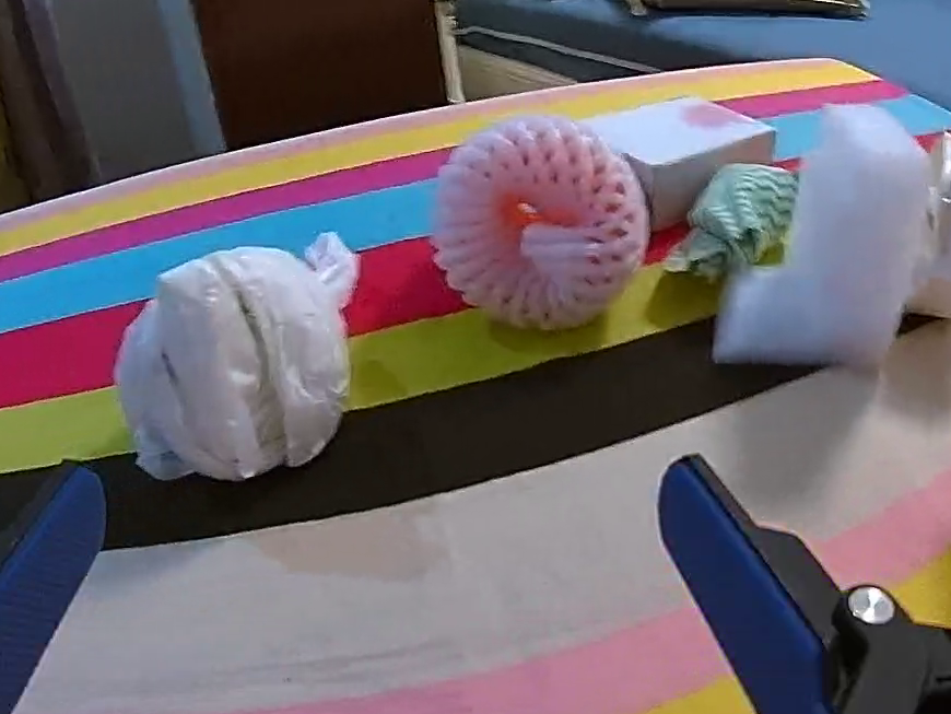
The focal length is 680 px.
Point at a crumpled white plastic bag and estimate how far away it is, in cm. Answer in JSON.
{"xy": [238, 367], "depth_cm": 18.9}
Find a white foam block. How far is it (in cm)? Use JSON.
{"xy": [823, 258], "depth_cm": 19.1}
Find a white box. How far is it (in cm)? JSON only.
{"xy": [692, 143], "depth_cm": 29.4}
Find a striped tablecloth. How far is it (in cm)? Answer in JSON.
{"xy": [495, 652], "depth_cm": 14.8}
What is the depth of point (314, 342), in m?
0.210
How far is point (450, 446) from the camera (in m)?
0.212
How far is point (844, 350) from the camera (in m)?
0.199
